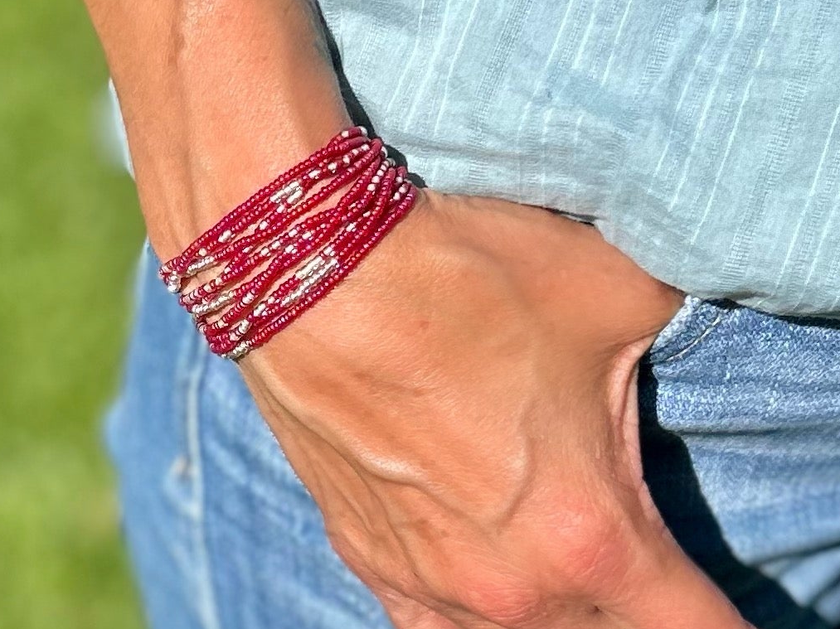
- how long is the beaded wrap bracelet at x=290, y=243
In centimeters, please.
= 5.7
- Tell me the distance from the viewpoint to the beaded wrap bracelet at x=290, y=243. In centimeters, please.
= 57.6
